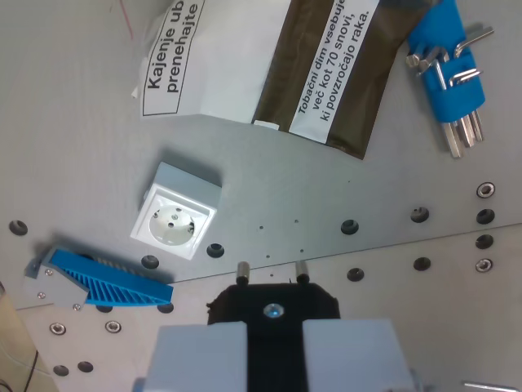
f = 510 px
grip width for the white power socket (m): 0.059
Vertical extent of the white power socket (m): 0.051
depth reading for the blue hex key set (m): 0.411
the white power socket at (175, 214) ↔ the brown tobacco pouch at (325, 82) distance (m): 0.174
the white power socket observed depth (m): 0.456
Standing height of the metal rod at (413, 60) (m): 0.049
